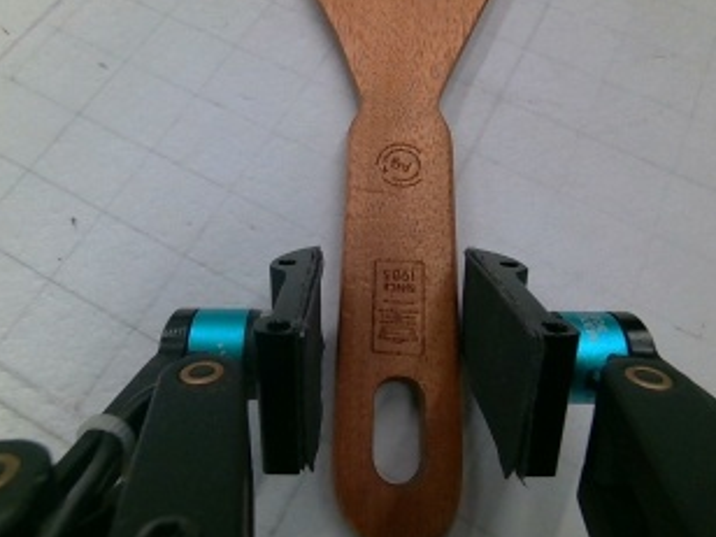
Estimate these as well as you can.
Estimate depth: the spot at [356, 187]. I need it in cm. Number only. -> 10.5
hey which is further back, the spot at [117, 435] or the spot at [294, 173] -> spot at [294, 173]
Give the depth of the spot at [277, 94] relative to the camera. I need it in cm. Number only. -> 13.5
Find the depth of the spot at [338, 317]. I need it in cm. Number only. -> 9.7
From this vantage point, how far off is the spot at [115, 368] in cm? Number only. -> 10.7
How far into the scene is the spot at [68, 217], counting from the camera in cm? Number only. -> 11.9
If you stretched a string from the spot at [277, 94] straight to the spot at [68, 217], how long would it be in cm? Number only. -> 6.1
